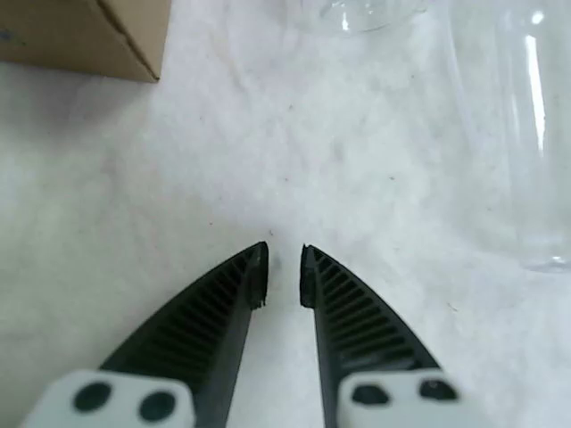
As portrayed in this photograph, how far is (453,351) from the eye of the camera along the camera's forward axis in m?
0.19

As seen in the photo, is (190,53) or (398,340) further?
(190,53)

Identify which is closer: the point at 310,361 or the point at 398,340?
the point at 398,340

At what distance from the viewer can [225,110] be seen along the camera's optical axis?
18.8 cm

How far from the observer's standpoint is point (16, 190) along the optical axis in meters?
0.18

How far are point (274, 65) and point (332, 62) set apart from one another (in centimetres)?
2.8

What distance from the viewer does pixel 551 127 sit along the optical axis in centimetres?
20.8

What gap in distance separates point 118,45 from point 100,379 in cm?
11.3

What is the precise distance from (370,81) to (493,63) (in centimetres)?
6.6

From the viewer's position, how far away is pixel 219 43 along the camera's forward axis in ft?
0.62

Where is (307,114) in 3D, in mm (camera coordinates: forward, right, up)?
(192, 13, 45)

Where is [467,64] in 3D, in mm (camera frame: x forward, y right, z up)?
(203, 94, 73)

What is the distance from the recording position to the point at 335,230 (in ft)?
0.62

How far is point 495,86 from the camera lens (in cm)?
20.2

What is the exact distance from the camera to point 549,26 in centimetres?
21.0

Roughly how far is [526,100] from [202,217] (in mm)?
174

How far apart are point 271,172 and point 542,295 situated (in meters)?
0.14

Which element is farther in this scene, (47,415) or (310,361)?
(310,361)

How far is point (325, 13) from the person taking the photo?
19.6cm

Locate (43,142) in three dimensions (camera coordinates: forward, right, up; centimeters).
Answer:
(18.0, -10.5, 3.0)

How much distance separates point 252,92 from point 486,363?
169mm
